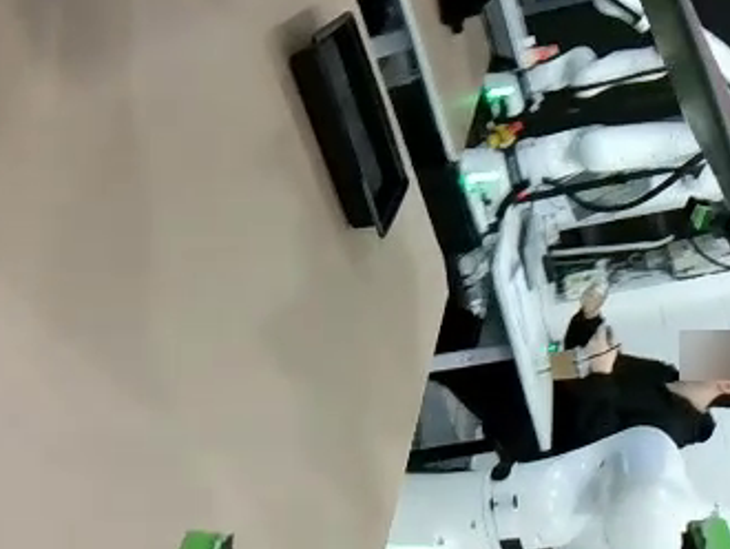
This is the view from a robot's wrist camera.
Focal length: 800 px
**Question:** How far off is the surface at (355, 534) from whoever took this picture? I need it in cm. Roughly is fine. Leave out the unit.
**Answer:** 59

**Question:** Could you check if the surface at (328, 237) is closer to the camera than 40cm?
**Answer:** No.

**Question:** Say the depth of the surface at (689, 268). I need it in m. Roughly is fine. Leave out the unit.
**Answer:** 4.88

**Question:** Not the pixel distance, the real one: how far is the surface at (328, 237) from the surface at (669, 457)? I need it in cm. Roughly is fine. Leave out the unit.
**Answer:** 51

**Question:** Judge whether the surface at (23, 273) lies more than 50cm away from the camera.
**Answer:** No.

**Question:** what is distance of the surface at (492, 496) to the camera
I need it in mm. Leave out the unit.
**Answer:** 929

